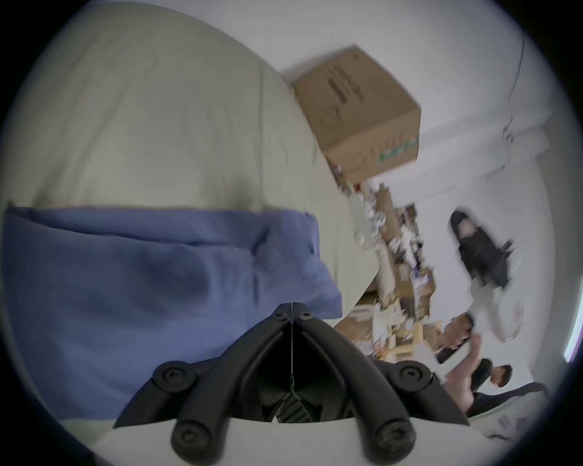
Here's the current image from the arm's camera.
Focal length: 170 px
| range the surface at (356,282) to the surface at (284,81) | 1.027 meters. |
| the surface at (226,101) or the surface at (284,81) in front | The surface at (226,101). |
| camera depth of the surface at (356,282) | 0.542 meters. |
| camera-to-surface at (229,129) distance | 0.245 meters. |
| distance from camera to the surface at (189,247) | 0.145 meters. |
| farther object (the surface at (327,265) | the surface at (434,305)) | The surface at (434,305). |
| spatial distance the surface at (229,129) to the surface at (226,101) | 0.088 meters. |
